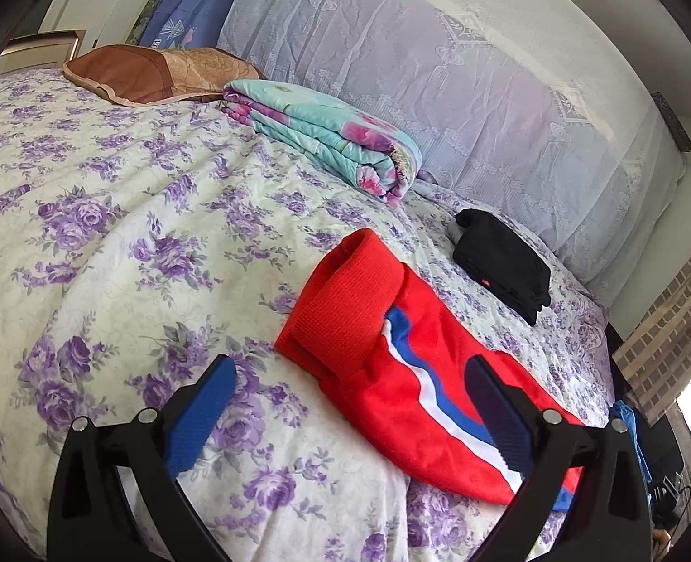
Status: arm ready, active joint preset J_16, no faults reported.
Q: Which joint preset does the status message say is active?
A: The active joint preset is J_16.
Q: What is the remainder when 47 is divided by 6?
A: The remainder is 5
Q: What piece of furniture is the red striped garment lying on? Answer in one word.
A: Bed
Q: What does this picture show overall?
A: A robot gripper faces a bed with a purple-flowered sheet, on which lie a red garment with blue and white stripes, a folded black garment, a folded teal floral quilt and a brown pillow.
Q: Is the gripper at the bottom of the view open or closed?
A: It is open
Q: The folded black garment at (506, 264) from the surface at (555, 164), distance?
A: About 20.8 in, straight-line.
